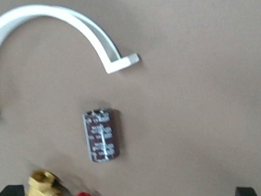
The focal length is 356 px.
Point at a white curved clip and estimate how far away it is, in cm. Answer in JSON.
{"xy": [44, 12], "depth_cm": 34.0}
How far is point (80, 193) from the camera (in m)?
0.35
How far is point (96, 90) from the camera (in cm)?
36.0
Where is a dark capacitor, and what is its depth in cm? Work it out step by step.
Position in the image: (102, 136)
Edge pixels: (96, 109), (107, 162)
Apparent size = sqrt((107 - 96)^2 + (162 - 109)^2) = 54 px
Physical size: about 5.2 cm
Depth = focal length * physical size / apparent size = 356 * 5.2 / 54 = 34.3 cm
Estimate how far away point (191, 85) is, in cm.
33.6
